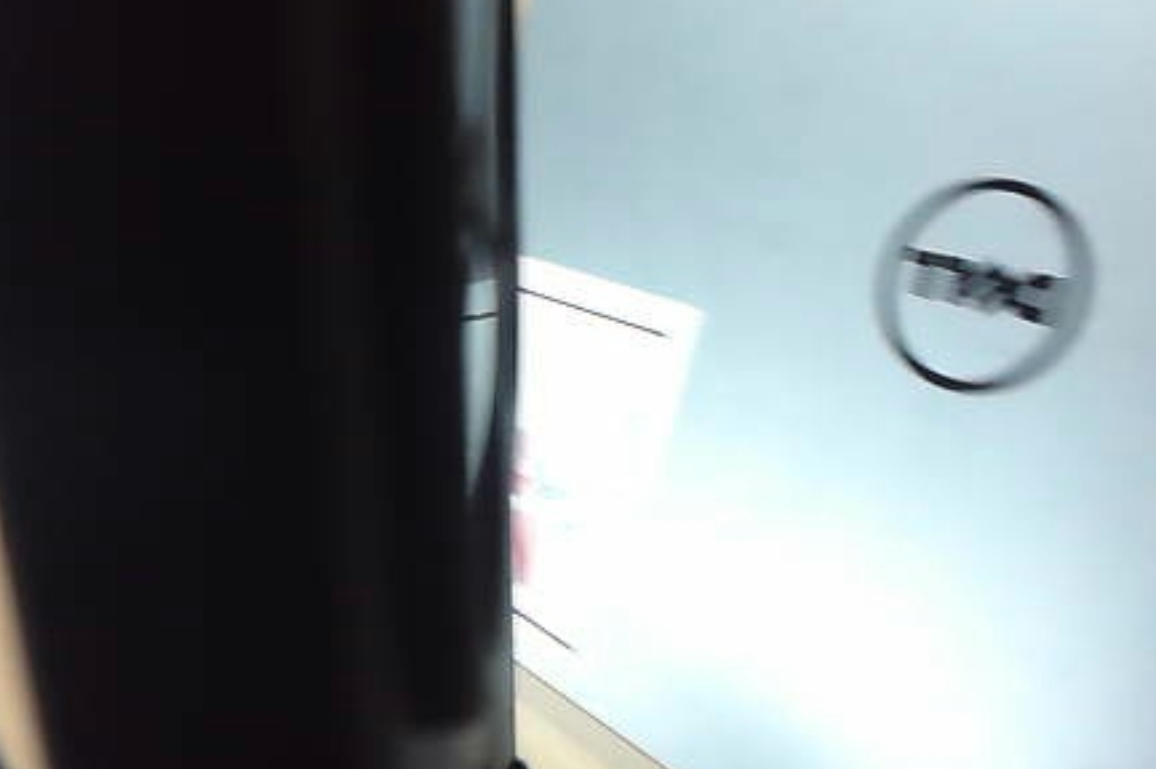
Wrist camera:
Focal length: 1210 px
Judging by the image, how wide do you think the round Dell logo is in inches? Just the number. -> 1.6
